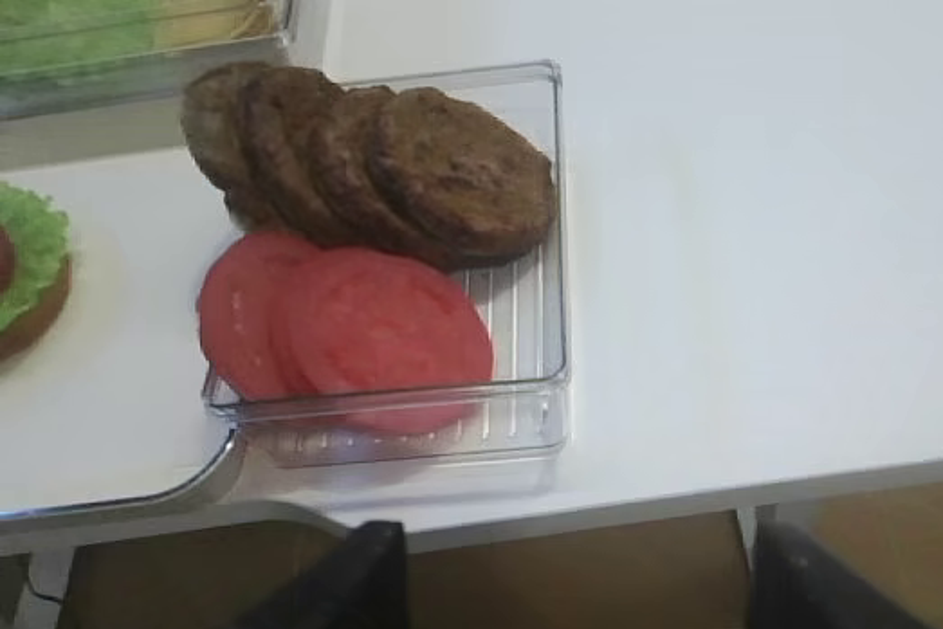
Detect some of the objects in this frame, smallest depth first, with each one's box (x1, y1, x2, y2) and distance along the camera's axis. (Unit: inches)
- red tomato slice: [197, 232, 319, 400]; 13.1 in
- red tomato slice: [278, 249, 494, 434]; 13.5 in
- brown burger patty: [180, 61, 270, 196]; 13.9 in
- clear plastic tray: [204, 63, 570, 467]; 14.3 in
- brown burger patty: [310, 87, 458, 269]; 14.4 in
- brown burger patty: [240, 67, 359, 245]; 14.5 in
- white cutting board: [0, 148, 236, 519]; 15.0 in
- brown burger patty: [366, 88, 557, 260]; 15.4 in
- brown burger patty: [0, 258, 70, 362]; 15.7 in
- green lettuce: [0, 182, 69, 330]; 16.5 in
- clear plastic tray: [0, 0, 296, 119]; 18.5 in

